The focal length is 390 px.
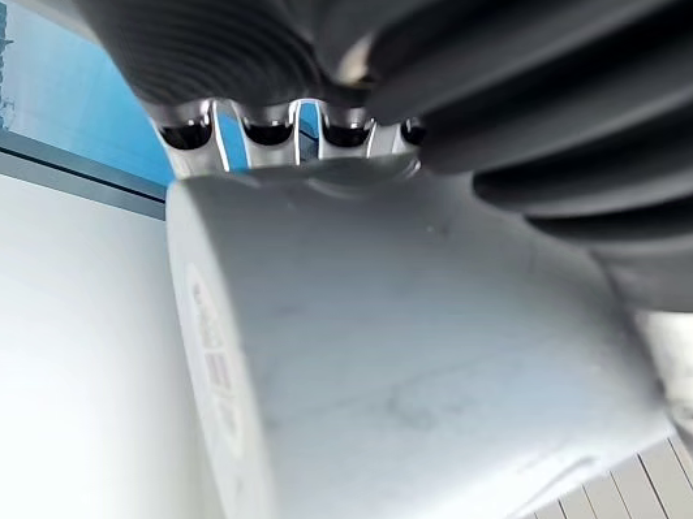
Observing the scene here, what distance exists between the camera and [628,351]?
8.2cm

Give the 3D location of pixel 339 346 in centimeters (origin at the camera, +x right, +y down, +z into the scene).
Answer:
(-0.1, 1.6, 7.1)

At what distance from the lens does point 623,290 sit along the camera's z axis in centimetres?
7.4

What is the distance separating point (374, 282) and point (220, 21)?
0.05 metres

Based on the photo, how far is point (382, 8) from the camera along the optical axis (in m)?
0.05

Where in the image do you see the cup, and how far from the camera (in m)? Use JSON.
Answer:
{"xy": [408, 410], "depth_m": 0.071}

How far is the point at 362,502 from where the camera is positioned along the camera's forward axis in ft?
0.22

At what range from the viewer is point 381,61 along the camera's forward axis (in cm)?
5.8

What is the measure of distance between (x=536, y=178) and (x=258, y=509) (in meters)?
0.07

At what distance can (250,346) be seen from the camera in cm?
6.9

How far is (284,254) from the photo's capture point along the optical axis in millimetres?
71

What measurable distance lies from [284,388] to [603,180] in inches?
2.32

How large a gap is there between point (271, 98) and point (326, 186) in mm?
20

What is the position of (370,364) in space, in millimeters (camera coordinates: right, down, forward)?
(4, 19, 71)

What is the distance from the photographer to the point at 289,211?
74mm
